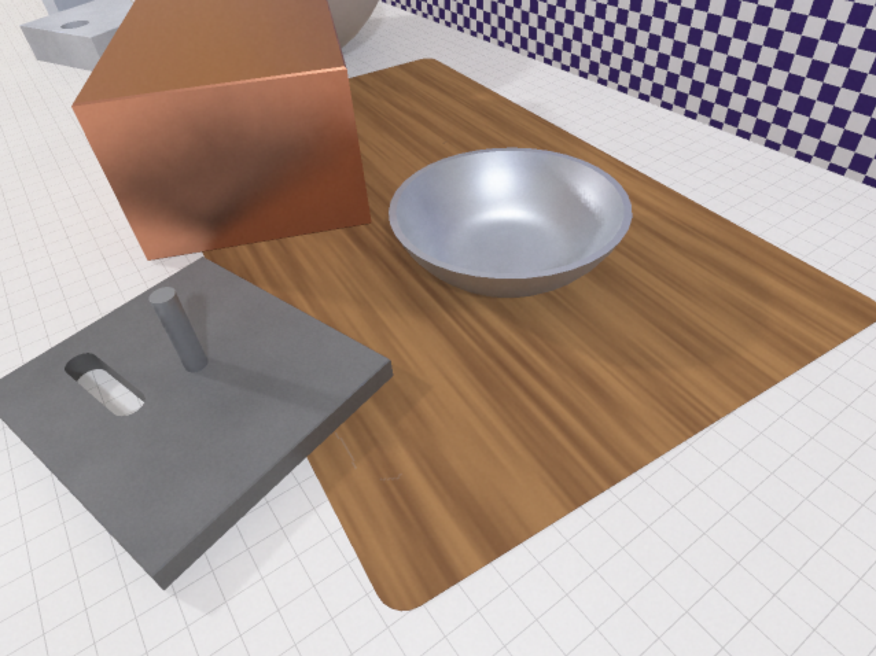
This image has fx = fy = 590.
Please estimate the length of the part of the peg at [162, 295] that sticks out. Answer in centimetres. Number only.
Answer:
3.2
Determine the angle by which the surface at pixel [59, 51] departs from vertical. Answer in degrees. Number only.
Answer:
0
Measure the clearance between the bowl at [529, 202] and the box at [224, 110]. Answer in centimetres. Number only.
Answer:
2.2
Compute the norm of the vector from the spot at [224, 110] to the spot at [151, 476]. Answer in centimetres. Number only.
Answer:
14.4
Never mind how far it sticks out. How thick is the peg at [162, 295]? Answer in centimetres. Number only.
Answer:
0.8
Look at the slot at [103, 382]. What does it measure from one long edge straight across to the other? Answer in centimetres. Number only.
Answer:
1.1
